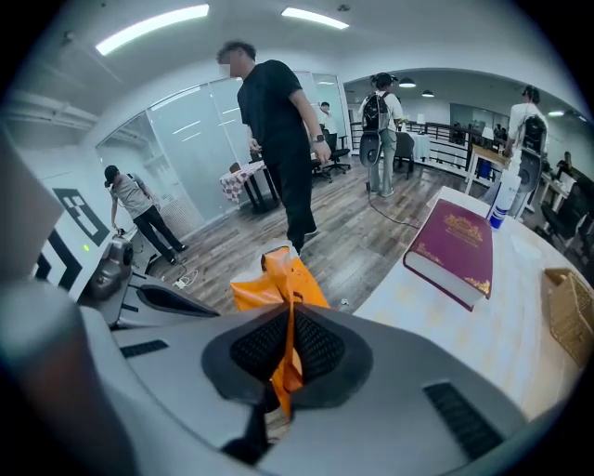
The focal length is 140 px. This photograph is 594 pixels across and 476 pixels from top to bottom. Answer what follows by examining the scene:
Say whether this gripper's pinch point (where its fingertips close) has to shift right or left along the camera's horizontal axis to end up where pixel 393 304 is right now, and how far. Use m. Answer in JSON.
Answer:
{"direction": "right", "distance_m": 0.178}

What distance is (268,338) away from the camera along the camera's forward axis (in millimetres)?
76

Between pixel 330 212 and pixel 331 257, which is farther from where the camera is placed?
pixel 330 212

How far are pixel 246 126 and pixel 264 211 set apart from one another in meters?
1.61

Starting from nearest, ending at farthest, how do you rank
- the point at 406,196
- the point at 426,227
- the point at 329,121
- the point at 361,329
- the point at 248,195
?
1. the point at 361,329
2. the point at 426,227
3. the point at 406,196
4. the point at 248,195
5. the point at 329,121

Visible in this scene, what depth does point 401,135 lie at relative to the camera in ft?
4.98

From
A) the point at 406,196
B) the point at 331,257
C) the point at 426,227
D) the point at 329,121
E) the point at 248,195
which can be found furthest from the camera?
the point at 329,121

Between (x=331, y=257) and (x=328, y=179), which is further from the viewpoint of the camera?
(x=328, y=179)

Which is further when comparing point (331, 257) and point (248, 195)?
point (248, 195)

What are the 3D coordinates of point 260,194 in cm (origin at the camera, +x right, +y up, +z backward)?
(-53.6, 62.2, -204.5)

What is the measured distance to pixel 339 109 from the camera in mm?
2923

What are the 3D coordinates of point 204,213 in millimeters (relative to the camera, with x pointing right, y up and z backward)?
(-1692, 416, -2325)

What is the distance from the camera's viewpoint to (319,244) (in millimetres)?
1413

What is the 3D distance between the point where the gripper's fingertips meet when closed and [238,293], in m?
0.06

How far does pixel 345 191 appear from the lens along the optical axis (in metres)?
2.15

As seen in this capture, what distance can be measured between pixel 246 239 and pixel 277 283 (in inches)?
70.20

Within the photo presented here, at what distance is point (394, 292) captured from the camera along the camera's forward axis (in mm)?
215

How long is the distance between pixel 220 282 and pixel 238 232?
831mm

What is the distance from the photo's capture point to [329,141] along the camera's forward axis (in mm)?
2855

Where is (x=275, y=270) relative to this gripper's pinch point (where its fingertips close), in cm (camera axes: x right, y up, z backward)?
(-1.1, 2.2, -1.5)

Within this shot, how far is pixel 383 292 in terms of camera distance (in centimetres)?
22.2

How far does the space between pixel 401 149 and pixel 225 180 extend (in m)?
2.66

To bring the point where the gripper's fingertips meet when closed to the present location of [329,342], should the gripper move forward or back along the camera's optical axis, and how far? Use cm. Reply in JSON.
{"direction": "back", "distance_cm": 4.2}

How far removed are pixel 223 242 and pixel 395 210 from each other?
2.34 meters

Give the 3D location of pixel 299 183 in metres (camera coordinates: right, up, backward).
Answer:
(0.026, 0.363, -0.941)

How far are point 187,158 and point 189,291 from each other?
2.06 m

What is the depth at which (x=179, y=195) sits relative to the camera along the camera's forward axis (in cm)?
196.7
